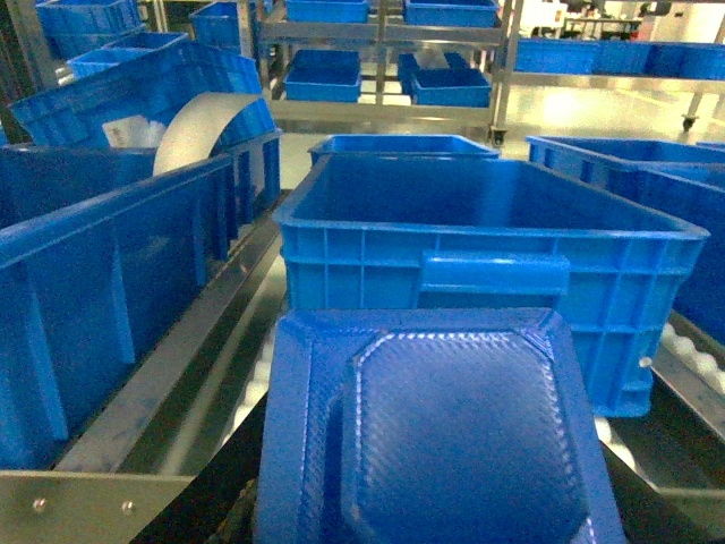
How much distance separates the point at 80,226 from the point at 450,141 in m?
0.923

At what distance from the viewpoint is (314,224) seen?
30.9 cm

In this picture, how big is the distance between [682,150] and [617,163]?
1.530ft

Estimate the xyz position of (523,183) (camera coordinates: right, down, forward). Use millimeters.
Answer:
(226, -151, 684)

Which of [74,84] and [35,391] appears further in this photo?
[74,84]

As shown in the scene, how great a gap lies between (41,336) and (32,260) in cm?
4.9

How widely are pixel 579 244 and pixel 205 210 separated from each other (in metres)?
0.463

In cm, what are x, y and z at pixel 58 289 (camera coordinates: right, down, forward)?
(-21.3, 0.4, 30.9)

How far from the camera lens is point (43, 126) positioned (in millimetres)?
689

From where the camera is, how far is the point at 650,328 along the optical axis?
0.349 meters

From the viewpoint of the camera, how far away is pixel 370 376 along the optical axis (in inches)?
2.43

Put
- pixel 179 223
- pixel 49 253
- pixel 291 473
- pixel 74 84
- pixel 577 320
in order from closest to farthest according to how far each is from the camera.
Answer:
1. pixel 291 473
2. pixel 49 253
3. pixel 577 320
4. pixel 179 223
5. pixel 74 84

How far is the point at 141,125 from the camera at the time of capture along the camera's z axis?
2.284 ft

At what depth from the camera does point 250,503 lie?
0.210 feet

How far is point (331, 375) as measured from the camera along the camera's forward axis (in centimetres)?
6.4

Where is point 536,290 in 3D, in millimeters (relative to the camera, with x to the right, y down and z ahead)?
(113, 5, 317)

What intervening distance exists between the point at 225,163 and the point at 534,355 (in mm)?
645

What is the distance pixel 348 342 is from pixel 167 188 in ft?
1.489

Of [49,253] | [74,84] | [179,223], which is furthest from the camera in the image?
[74,84]

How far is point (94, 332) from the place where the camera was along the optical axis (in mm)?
360

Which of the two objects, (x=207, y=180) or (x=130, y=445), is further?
(x=207, y=180)

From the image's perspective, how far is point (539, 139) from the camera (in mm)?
1023

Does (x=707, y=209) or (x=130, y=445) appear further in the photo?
(x=707, y=209)
